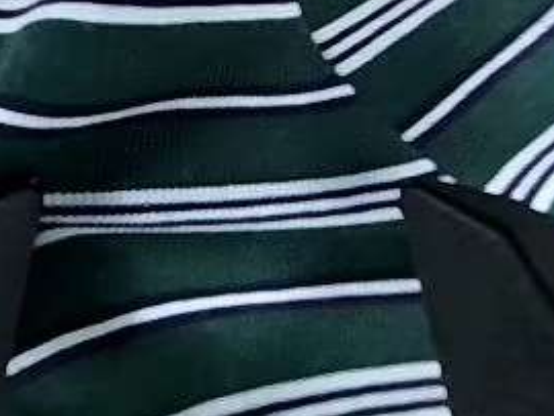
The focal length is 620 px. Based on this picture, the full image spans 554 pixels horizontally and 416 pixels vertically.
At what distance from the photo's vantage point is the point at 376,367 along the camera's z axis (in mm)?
116

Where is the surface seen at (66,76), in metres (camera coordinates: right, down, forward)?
(-0.033, -0.021, 0.095)

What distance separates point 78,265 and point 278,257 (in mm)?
34

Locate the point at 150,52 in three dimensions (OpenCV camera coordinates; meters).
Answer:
(-0.020, -0.025, 0.097)

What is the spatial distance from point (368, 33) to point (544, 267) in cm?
5.5

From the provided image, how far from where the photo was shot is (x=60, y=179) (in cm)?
9.9

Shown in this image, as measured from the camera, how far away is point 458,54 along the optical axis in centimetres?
11.5

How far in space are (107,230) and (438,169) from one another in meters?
0.060

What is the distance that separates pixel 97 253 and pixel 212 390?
31mm

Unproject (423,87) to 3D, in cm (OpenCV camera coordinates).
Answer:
(2.7, -2.2, 11.5)

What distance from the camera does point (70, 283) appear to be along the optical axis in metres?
0.103

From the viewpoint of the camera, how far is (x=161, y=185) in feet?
0.340

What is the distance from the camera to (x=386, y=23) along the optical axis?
11.1cm

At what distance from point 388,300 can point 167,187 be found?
0.144 feet

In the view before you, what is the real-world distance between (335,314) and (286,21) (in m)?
0.052

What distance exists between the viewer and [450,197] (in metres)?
0.089

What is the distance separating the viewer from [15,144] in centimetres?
9.5

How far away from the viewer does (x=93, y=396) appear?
0.104 metres
